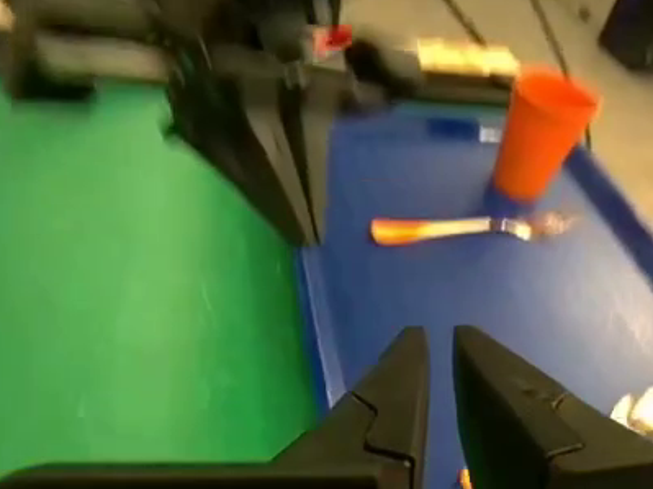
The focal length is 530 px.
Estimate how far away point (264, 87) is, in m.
0.18
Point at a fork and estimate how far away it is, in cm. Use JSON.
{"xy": [395, 233], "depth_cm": 45.5}
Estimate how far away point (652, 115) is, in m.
2.87
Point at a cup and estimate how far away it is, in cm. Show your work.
Pixel: (552, 112)
Edges: (502, 192), (566, 77)
Span in the image = √((566 − 502)² + (192 − 77)²) = 132 px
Actual span ≈ 12.3 cm
Distance from the camera = focal length × actual span / span in the image = 530 × 12.3 / 132 = 49.4 cm
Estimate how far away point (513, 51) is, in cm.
308.8
